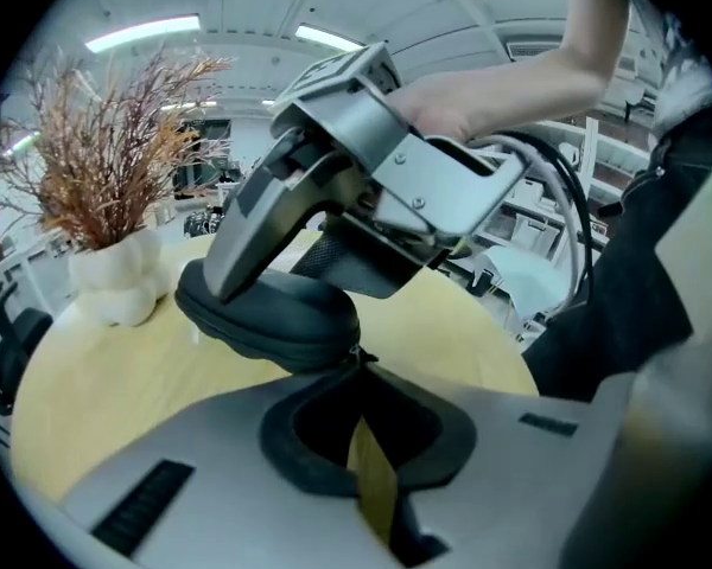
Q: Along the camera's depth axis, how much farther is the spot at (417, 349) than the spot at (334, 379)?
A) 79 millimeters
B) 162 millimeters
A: A
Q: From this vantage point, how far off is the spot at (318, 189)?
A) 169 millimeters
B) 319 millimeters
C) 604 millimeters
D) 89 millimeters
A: D
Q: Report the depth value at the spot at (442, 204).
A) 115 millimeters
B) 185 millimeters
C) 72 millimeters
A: C
